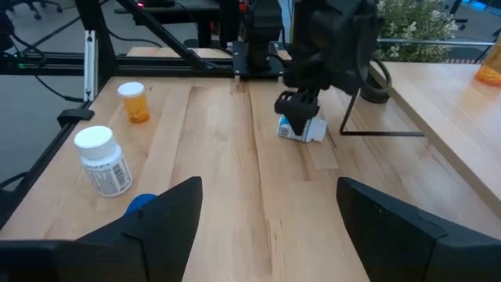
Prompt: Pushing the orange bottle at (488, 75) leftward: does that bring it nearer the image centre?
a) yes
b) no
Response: a) yes

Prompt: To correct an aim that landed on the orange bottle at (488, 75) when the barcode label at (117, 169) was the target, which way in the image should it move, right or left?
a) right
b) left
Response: b) left

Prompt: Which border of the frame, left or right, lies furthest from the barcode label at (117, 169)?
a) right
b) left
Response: a) right

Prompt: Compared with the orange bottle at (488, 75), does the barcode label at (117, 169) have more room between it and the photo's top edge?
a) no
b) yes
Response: b) yes

